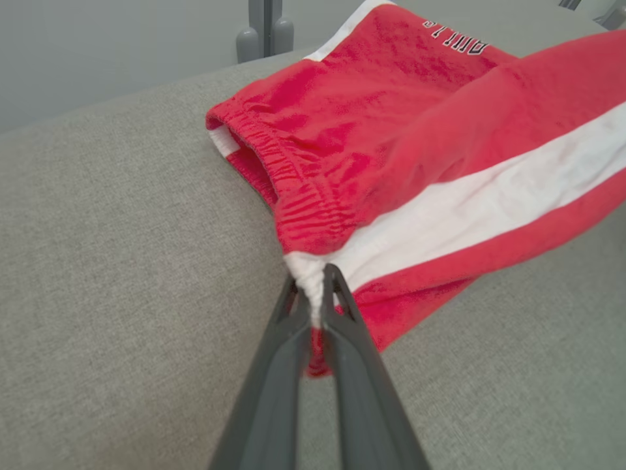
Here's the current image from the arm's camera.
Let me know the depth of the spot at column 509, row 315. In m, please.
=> 0.180 m
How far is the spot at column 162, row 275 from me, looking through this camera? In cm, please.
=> 17.2 cm
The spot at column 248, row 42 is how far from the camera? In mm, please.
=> 533 mm
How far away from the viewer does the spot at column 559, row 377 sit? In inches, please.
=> 6.6 in
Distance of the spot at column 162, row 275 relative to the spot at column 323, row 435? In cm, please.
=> 11.4 cm
